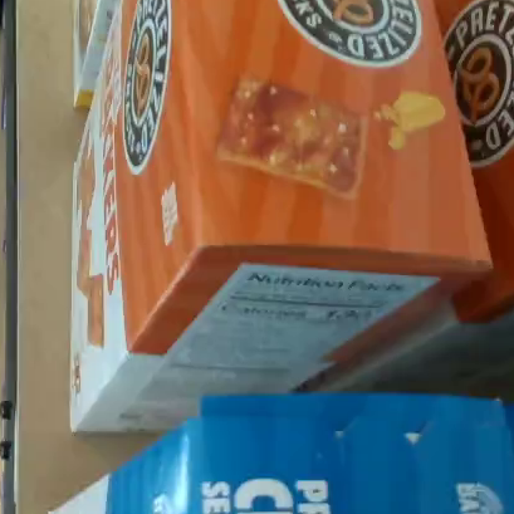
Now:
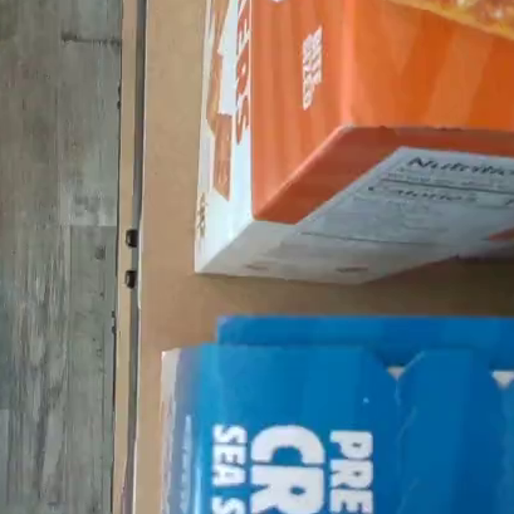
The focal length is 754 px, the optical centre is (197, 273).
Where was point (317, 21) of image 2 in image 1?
[170, 179]
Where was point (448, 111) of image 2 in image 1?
[272, 233]
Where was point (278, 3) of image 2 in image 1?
[138, 175]
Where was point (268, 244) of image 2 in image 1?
[141, 382]
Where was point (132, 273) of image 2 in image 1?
[6, 446]
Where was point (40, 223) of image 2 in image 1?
out of view
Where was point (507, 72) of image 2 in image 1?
[309, 206]
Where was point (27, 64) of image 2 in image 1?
out of view
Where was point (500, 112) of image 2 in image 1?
[308, 233]
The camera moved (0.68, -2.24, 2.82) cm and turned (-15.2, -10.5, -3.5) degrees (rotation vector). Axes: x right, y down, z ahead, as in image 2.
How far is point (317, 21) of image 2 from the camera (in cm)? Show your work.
In image 1: (170, 179)
Lens distortion: small
With the camera's turn undone = (170, 179) rotated by (15.2, 10.5, 3.5) degrees = (326, -36)
Parallax in y = -36 - 21 = -57 px
Pixels from centre = -36 - 273 = -309 px
Depth = (focal length × move down - pixels from centre × move ahead) / parallax = (754 × (-2.24) - (-309) × 2.82) / (-57) = (-1688.96 - (-871.38)) / (-57) = -817.58 / (-57) = 14.3 cm
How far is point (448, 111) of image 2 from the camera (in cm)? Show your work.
In image 1: (272, 233)
Lens distortion: small
With the camera's turn undone = (272, 233) rotated by (15.2, 10.5, 3.5) degrees = (433, 28)
Parallax in y = 28 - 111 = -83 px
Pixels from centre = 28 - 273 = -245 px
Depth = (focal length × move down - pixels from centre × move ahead) / parallax = (754 × (-2.24) - (-245) × 2.82) / (-83) = (-1688.96 - (-690.9)) / (-83) = -998.06 / (-83) = 12.0 cm
